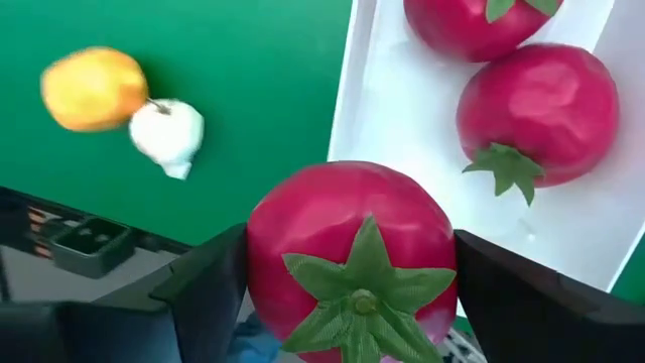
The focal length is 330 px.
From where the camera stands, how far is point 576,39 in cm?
17.8

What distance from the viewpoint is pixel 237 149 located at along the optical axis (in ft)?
0.819

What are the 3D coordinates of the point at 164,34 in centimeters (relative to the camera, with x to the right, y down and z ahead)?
(-11.1, -10.6, 22.9)

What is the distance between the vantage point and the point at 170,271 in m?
0.071

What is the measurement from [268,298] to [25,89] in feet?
1.027

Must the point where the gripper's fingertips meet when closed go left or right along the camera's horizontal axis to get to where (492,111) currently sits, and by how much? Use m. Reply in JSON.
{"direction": "right", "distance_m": 0.070}

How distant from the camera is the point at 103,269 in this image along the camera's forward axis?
0.272m

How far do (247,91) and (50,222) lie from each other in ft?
0.810

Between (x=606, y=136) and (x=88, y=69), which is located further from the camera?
(x=88, y=69)

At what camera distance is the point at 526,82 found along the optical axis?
0.476 ft

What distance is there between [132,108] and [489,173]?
24.2 centimetres

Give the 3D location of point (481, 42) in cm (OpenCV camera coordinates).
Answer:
(7.1, -6.3, 14.5)

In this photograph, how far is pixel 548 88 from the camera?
14.1cm

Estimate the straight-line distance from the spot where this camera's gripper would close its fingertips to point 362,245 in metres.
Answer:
0.028

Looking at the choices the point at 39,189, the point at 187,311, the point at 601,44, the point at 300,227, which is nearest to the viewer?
the point at 187,311

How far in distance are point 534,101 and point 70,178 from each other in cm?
35.9

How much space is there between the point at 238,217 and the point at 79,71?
14.6 cm

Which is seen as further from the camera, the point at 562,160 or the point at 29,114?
the point at 29,114

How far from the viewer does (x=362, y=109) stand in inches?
8.56

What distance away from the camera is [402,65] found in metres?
0.203

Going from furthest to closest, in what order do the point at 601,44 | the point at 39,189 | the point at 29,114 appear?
the point at 39,189
the point at 29,114
the point at 601,44

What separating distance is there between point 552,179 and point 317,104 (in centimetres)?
14.3

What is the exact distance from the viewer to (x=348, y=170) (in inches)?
3.79

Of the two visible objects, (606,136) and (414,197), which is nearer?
(414,197)

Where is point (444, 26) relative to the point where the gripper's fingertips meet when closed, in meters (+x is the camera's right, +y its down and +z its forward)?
(0.044, -0.089, 0.036)

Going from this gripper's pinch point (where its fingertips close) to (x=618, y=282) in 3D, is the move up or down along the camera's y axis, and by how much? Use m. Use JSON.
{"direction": "down", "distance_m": 0.049}

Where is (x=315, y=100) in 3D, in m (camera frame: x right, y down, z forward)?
(-0.005, -0.057, 0.224)
